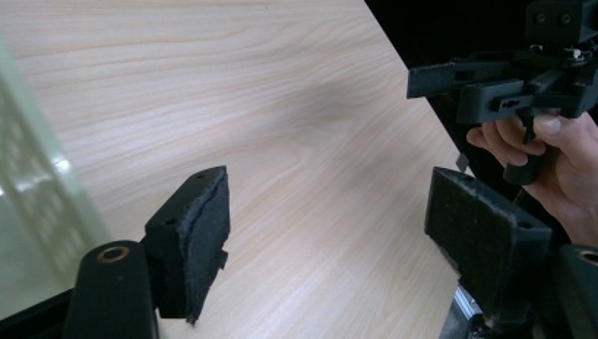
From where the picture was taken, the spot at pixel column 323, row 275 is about 26 cm away.
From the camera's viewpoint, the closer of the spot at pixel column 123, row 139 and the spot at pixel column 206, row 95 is the spot at pixel column 123, row 139.
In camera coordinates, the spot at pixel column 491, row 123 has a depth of 27 cm.
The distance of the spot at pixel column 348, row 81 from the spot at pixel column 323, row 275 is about 25 cm.
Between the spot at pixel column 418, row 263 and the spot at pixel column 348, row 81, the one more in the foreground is the spot at pixel column 418, row 263.
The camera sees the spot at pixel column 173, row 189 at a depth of 21 cm.
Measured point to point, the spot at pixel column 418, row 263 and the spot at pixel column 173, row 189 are 27 cm apart.
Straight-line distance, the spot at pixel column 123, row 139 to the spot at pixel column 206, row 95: 8 cm.
